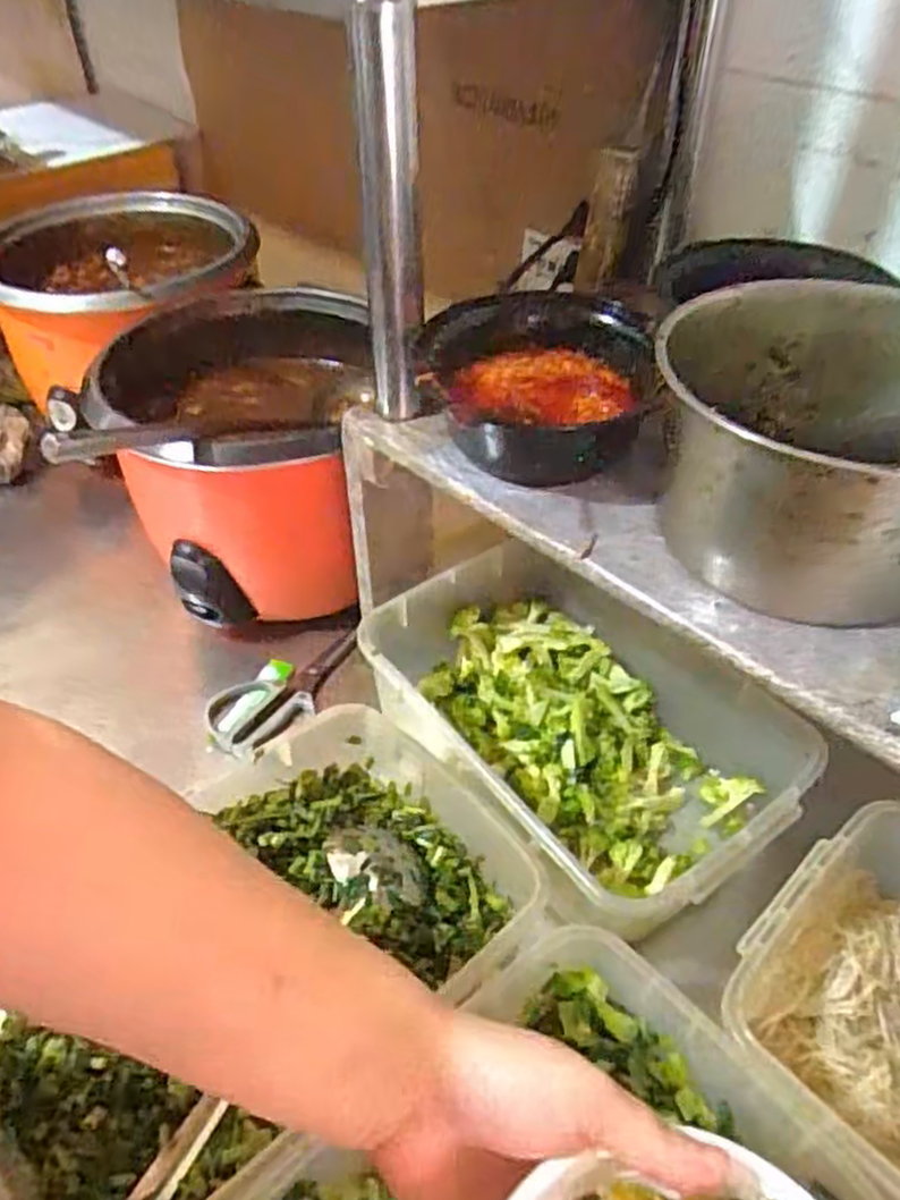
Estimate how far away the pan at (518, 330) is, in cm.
57.7
